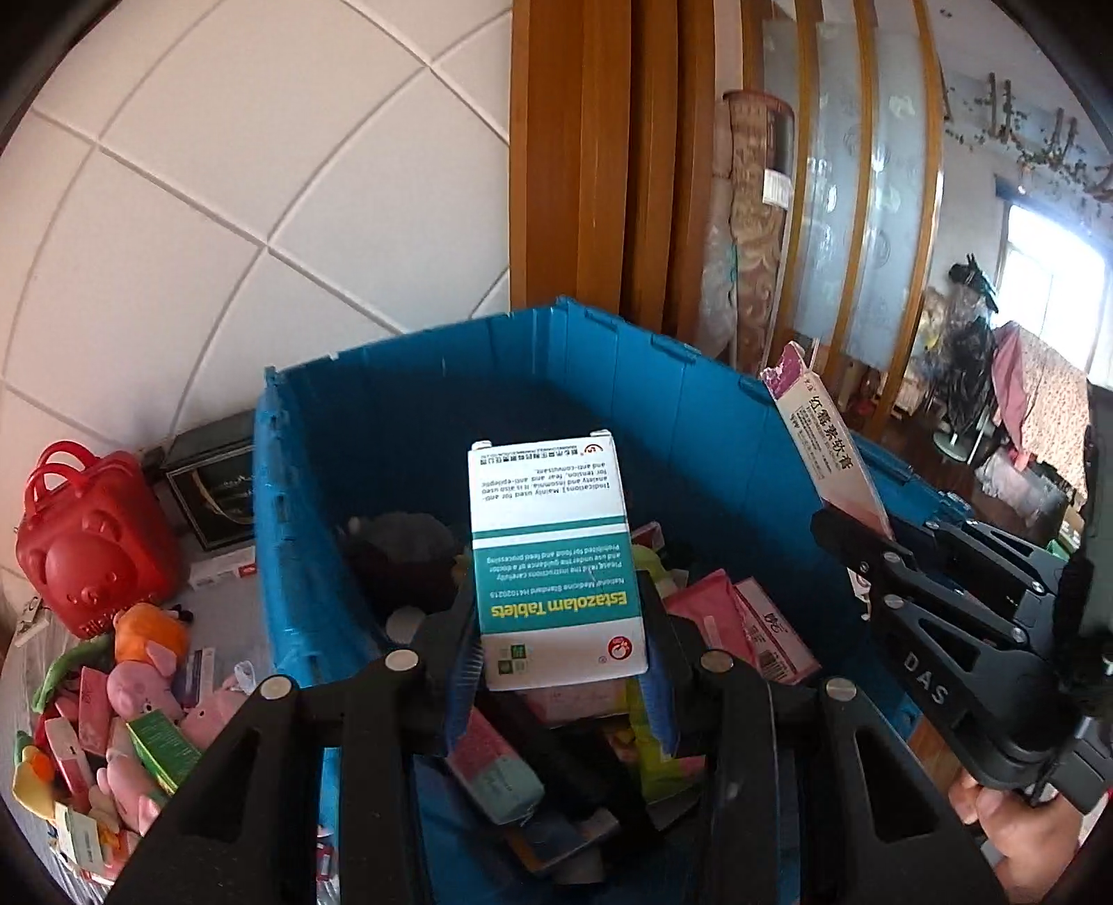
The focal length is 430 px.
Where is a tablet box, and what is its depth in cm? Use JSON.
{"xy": [557, 557], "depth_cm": 10.1}
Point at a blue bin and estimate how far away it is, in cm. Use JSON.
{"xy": [696, 432], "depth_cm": 41.2}
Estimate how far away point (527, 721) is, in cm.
27.3
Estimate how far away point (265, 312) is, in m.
0.542
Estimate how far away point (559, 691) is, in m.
0.293
